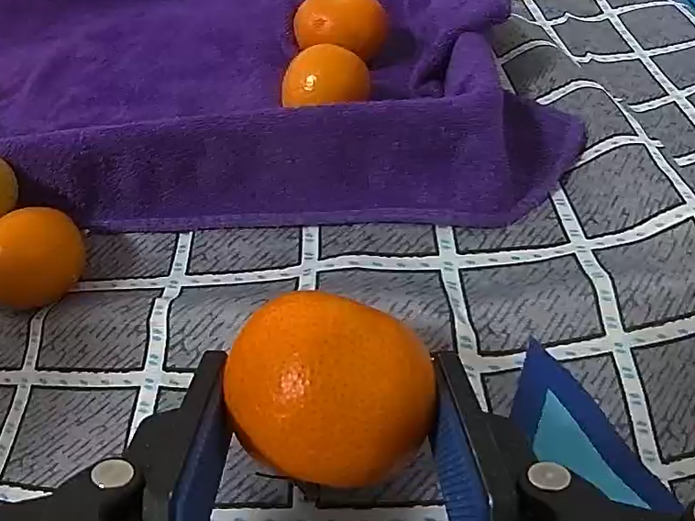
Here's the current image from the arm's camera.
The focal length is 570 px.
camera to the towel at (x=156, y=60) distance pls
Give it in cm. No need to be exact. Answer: It's about 26 cm away.
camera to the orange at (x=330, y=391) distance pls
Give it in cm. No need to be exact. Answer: It's about 9 cm away.
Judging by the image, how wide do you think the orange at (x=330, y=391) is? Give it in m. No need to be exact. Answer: I'd estimate 0.04 m.
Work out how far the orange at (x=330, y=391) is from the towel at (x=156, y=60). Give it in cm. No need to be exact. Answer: My estimate is 22 cm.
